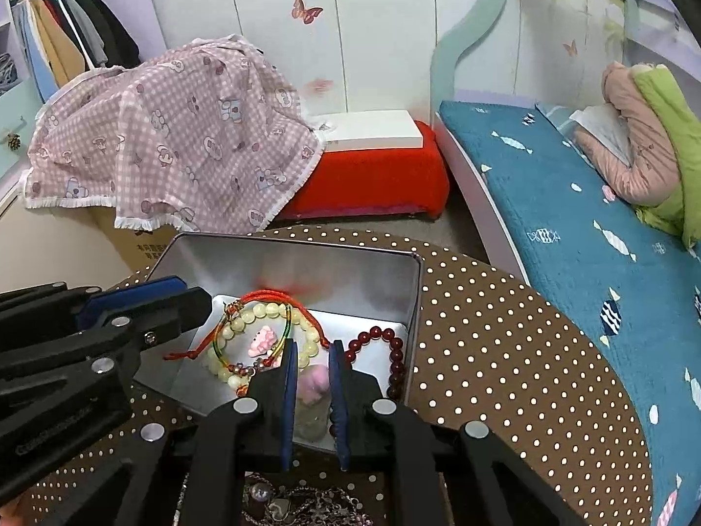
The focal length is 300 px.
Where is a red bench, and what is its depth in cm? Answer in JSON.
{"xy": [370, 180], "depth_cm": 107.4}
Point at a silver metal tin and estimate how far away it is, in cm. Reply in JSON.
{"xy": [311, 263], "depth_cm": 16.1}
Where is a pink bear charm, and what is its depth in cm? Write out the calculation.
Position in the image: (262, 339)
Edge pixels: (251, 357), (272, 329)
Apparent size = √((272 - 251)² + (357 - 329)²) = 35 px
Physical size ≈ 2.2 cm
Distance from the camera = focal length · physical size / apparent size = 300 · 2.2 / 35 = 18.9 cm
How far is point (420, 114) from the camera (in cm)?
116.1
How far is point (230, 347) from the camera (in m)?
0.19
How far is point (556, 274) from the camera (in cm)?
48.0
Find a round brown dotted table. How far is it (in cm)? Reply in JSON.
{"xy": [507, 371], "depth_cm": 15.0}
